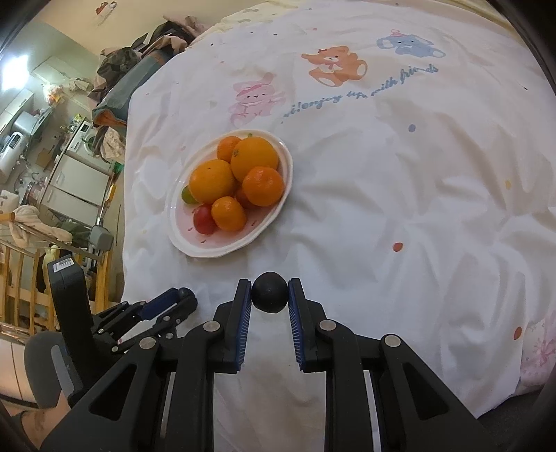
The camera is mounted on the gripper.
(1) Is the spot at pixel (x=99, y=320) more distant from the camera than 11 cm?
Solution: Yes
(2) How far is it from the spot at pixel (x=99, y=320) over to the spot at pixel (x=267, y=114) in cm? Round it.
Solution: ~36 cm
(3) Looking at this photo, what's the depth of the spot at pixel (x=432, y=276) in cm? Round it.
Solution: ~13 cm
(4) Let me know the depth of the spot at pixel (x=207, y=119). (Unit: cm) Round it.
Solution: ~37 cm
